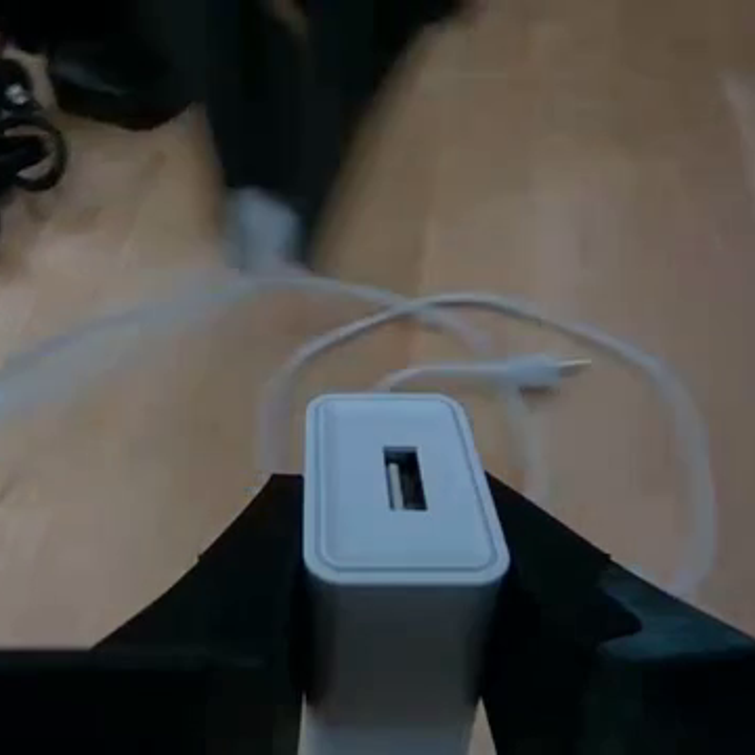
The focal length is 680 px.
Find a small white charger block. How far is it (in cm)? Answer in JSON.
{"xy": [405, 558], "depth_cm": 7.6}
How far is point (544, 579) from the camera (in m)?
0.070
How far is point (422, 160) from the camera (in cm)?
31.0
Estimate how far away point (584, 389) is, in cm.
22.8
